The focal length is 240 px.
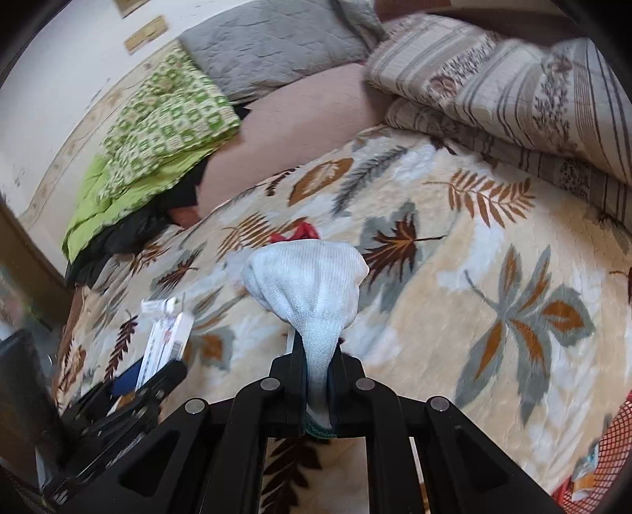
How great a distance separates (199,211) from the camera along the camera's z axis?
583 mm

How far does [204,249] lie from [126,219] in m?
0.304

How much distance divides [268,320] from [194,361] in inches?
4.29

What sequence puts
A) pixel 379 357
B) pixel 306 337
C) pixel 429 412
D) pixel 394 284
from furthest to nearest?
pixel 394 284 > pixel 379 357 > pixel 306 337 > pixel 429 412

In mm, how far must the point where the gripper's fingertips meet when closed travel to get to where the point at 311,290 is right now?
43

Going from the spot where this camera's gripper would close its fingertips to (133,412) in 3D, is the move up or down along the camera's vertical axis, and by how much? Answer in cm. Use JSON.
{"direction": "down", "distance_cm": 4.8}

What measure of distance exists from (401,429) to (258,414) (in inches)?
1.62

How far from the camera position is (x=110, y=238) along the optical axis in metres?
0.480

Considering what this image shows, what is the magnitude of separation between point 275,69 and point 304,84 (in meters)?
0.098

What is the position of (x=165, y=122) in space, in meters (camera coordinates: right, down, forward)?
(-0.373, -0.383, 0.445)

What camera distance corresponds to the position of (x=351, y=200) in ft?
1.143

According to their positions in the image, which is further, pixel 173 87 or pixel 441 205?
pixel 173 87

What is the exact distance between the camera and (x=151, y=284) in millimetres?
429

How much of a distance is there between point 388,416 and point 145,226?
64.7 centimetres

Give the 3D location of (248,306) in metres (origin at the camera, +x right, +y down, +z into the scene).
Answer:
(-0.077, 0.040, 0.285)

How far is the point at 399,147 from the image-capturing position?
0.413 m

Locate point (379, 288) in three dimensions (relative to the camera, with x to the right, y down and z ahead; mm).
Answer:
(66, 15, 233)

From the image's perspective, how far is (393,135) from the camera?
480mm

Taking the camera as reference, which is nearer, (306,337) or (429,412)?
(429,412)

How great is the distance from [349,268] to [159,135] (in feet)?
2.055

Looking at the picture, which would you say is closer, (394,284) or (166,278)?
(394,284)

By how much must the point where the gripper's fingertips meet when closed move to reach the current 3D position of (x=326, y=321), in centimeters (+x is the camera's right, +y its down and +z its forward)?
(0.5, -1.8, -3.5)

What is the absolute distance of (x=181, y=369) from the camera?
0.169 metres

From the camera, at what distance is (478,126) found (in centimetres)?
27.9

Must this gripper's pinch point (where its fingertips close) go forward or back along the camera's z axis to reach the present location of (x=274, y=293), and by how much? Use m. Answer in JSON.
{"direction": "back", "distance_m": 0.024}

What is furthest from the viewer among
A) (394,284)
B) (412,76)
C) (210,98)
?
(210,98)

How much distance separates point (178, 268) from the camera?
1.383 ft
